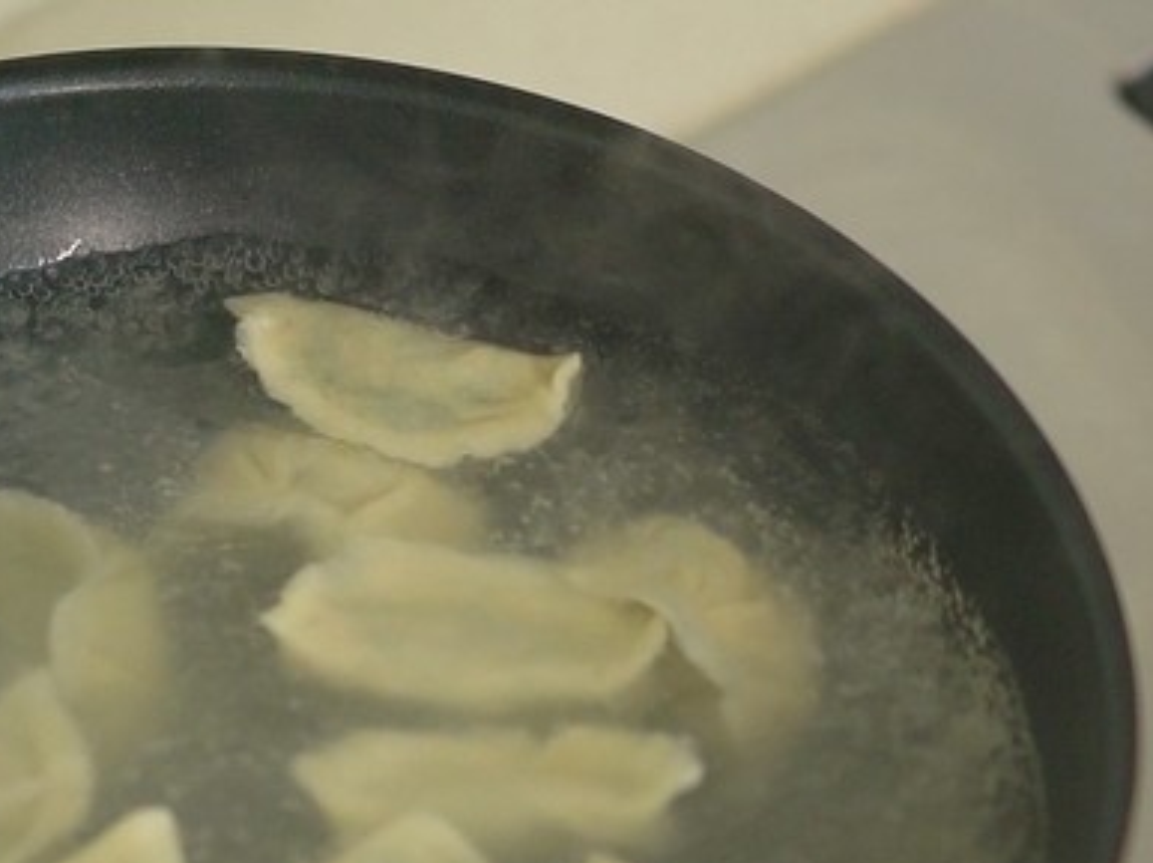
How long would the dumpling located at [506, 783] be if I held it up to a ruler?
=> 7.2 centimetres.
